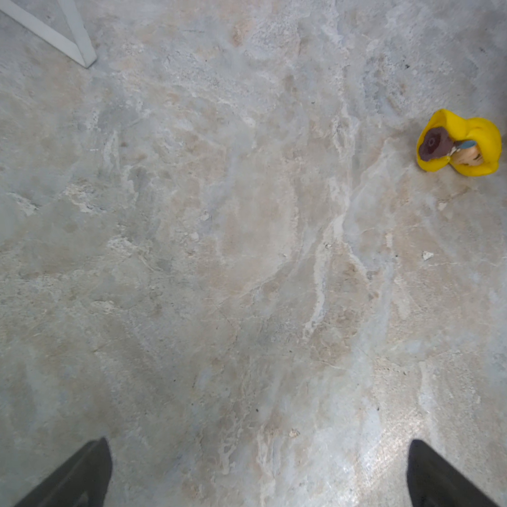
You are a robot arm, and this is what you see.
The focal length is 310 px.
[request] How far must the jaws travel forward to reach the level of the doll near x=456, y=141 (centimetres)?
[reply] Approx. 17.2 cm
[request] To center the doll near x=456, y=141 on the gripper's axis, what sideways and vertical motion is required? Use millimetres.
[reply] 145 mm right; 73 mm up
